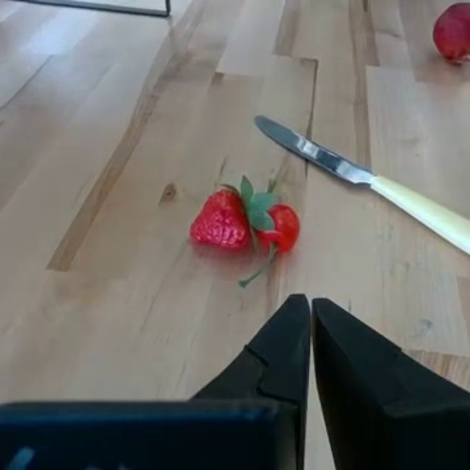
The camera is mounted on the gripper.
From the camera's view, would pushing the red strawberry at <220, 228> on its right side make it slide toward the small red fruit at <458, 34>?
no
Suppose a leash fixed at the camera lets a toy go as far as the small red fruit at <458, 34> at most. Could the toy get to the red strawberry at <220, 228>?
yes
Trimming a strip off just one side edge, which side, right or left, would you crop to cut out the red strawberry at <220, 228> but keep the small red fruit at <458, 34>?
left
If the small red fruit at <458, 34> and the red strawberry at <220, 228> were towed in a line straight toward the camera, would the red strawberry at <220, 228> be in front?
yes
